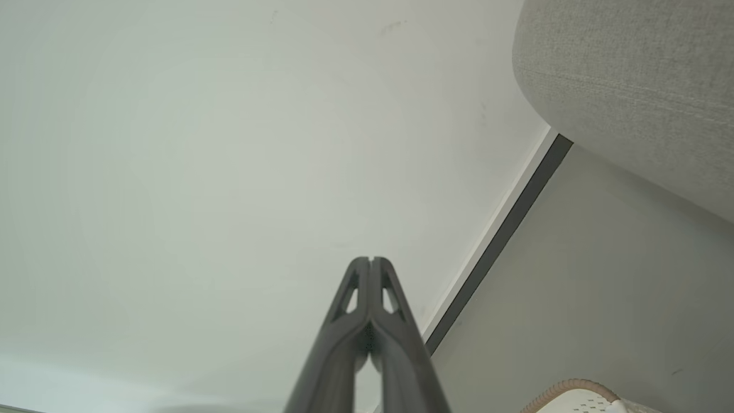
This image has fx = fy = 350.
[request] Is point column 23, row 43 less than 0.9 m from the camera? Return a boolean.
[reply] true
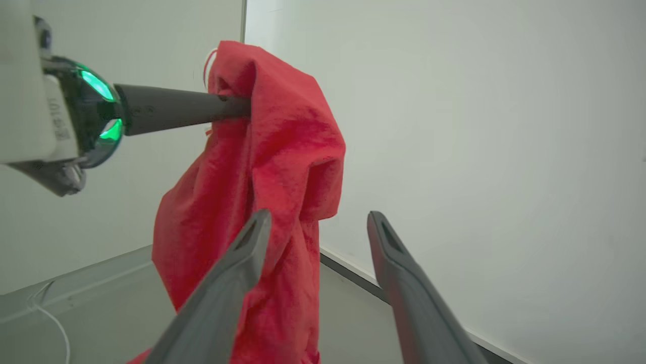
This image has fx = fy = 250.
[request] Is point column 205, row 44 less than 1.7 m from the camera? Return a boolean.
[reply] true
